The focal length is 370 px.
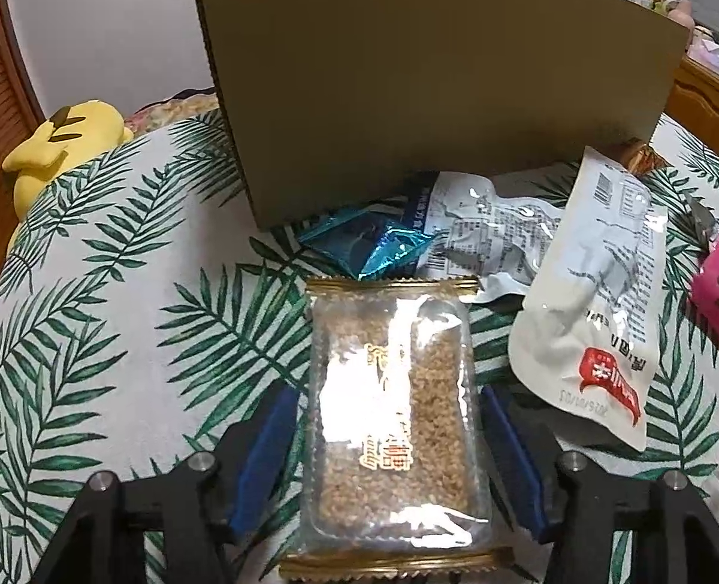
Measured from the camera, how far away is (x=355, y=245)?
0.154 metres

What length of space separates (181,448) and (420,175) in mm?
165

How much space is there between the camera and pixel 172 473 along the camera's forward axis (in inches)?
2.79

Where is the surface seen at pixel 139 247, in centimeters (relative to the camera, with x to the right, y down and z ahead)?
(-12.6, -2.5, 18.1)

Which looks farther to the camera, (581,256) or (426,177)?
(426,177)

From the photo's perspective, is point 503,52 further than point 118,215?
No

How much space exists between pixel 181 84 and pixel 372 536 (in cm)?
202.3

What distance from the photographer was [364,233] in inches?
6.08

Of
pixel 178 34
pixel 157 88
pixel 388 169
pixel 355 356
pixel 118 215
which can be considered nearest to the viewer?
pixel 355 356

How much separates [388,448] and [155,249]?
16.0 cm

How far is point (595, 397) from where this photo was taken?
4.10 inches

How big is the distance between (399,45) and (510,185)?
109 mm

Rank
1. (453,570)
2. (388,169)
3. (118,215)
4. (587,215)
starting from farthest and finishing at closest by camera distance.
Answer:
(118,215)
(388,169)
(587,215)
(453,570)

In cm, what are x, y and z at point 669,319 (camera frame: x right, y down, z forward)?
(15.1, 1.4, 13.2)

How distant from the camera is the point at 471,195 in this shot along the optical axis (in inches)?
6.21

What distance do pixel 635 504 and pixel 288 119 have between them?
169 mm

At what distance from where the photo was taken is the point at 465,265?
5.90 inches

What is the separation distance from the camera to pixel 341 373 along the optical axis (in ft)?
0.364

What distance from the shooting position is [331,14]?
10.3 cm

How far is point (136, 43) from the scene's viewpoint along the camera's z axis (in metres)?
1.214

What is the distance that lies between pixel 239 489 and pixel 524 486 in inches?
2.63

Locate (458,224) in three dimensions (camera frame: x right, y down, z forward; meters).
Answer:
(0.042, -0.029, 0.153)

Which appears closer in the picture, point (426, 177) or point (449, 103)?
point (449, 103)
